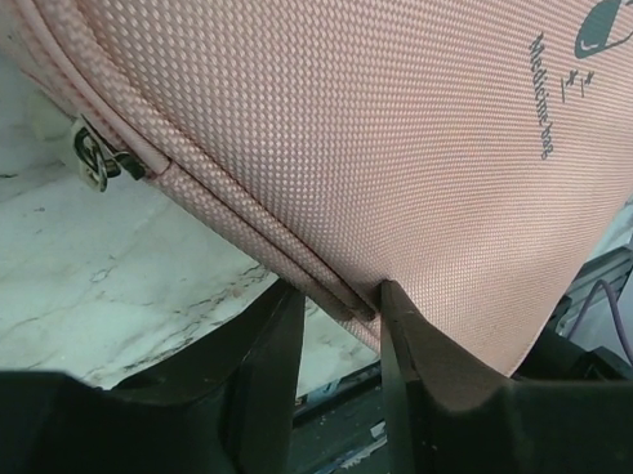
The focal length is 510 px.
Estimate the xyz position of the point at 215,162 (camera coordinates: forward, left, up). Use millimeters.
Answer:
(106, 21, 15)

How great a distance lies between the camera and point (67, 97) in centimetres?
9.4

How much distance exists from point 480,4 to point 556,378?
17.91 inches

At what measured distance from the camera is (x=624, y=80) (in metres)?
0.172

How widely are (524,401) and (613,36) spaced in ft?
0.556

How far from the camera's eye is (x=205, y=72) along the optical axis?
0.095 metres

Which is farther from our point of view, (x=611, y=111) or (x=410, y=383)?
(x=611, y=111)

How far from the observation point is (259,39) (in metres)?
0.098

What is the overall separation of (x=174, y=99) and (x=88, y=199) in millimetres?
95

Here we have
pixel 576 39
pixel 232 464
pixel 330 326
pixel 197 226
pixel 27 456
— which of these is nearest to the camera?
pixel 27 456

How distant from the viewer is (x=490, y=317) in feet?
0.632

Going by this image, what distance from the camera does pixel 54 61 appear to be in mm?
89

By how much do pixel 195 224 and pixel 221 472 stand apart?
0.499ft

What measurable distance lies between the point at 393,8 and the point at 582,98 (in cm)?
9.0

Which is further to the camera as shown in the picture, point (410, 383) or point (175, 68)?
point (175, 68)

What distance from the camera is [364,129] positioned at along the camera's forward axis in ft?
0.388

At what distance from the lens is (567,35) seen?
0.144 meters

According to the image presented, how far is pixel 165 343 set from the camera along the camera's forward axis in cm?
22.6

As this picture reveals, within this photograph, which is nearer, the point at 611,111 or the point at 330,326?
the point at 611,111

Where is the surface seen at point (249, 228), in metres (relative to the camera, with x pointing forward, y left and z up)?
(0.117, 0.015, 0.002)

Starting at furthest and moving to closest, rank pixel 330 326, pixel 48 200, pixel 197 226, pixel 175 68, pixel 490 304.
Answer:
1. pixel 330 326
2. pixel 197 226
3. pixel 490 304
4. pixel 48 200
5. pixel 175 68

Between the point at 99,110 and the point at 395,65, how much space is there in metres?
0.064

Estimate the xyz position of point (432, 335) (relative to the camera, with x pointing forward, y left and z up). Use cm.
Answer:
(9.6, -2.2, -1.9)
